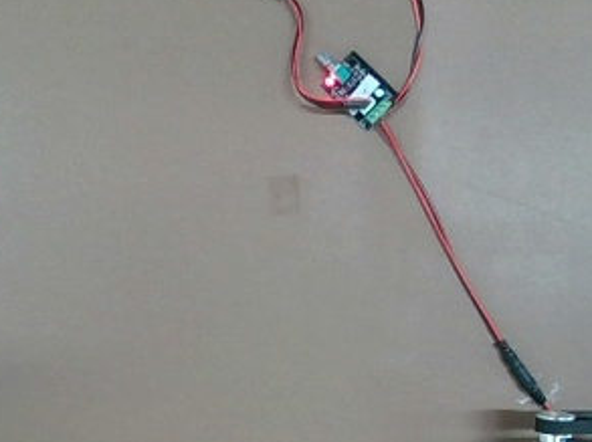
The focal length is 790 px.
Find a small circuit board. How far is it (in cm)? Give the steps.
Location: (350, 79)
Opposite edges: (323, 55), (386, 115)
Size in the image = √((386 − 323)² + (115 − 55)²) = 87 px
True size ≈ 6.4 cm
Depth = focal length × true size / size in the image = 790 × 6.4 / 87 = 58.1 cm
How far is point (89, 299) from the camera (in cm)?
59.3
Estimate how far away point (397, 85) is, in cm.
58.4
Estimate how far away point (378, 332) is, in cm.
60.4
